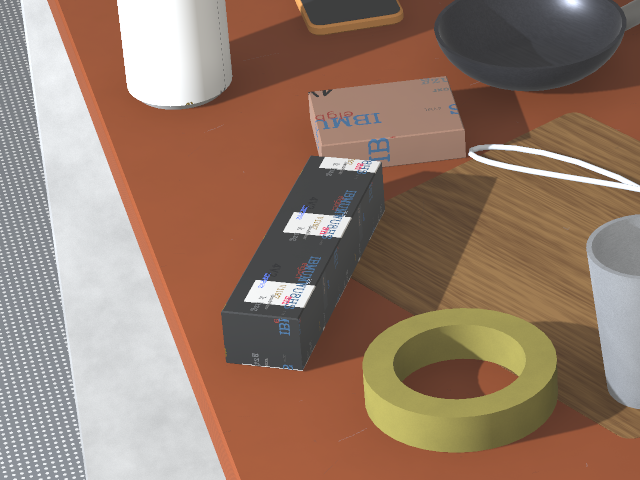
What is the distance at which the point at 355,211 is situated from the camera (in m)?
1.734

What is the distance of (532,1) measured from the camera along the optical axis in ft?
6.529

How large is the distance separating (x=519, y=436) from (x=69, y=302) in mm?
891

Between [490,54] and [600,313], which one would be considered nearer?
[600,313]

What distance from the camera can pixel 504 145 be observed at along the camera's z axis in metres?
1.857

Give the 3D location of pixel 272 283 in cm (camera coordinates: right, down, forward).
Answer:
(-2.8, 2.6, 166.9)

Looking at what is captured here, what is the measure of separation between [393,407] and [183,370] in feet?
2.978

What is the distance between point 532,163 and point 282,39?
258 millimetres

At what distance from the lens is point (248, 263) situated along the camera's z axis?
1761 mm

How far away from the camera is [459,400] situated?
1576 millimetres

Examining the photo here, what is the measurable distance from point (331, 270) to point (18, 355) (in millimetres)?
1684

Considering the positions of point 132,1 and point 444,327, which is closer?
point 444,327

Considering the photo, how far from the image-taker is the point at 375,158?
1846 millimetres

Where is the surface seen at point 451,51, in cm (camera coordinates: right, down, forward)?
(8.9, -12.8, 190.8)

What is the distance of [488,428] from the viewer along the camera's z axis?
156.8 centimetres

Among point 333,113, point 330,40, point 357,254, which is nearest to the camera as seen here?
point 357,254

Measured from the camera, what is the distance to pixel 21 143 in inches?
148.56
